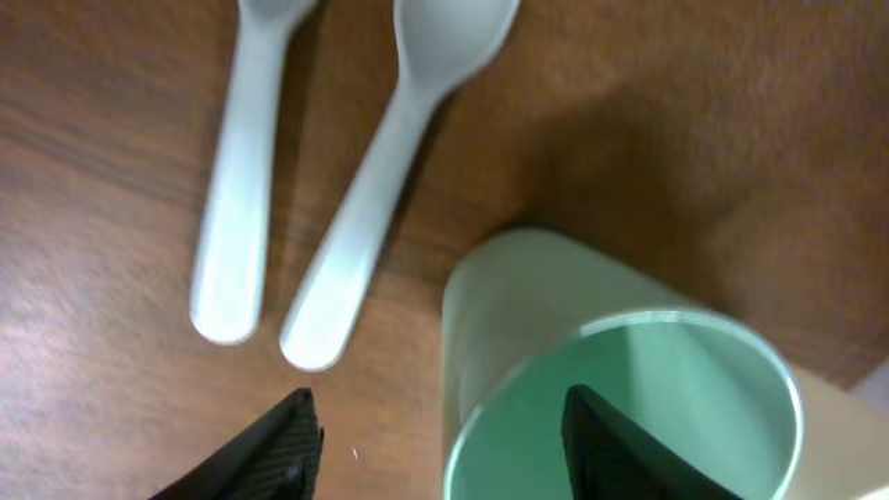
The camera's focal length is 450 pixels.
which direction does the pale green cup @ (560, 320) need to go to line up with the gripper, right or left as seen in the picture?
Left.
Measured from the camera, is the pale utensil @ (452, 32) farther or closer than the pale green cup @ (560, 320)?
Farther.
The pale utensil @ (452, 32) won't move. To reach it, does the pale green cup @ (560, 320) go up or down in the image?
Up.
